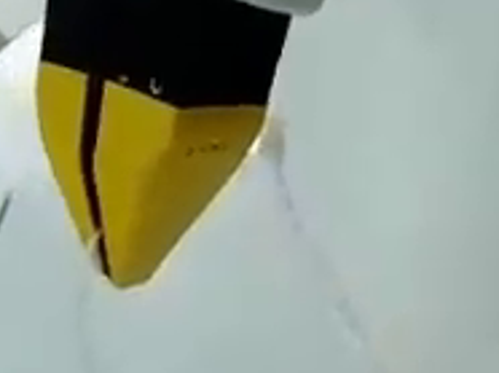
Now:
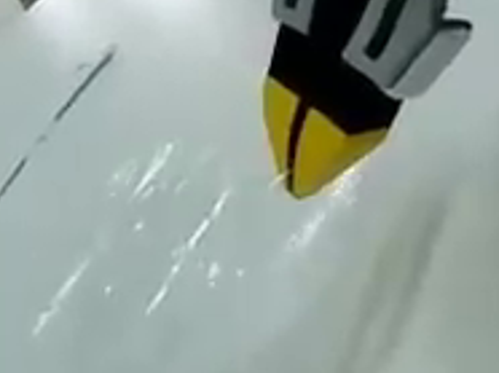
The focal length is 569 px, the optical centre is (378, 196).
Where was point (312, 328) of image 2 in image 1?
out of view
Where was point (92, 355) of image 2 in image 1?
out of view
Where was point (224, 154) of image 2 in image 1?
[148, 301]
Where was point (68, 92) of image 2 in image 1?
out of view
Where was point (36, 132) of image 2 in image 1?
out of view
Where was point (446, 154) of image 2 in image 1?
[377, 257]
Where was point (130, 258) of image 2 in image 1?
out of view
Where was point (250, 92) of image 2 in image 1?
hidden
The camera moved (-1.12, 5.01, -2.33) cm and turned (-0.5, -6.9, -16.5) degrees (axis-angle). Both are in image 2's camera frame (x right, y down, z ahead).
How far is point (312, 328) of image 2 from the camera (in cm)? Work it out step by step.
In image 1: out of view, so can't triangulate
Depth ≈ 24.1 cm
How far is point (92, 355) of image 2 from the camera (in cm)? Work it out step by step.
In image 1: out of view, so can't triangulate
Depth ≈ 27.4 cm
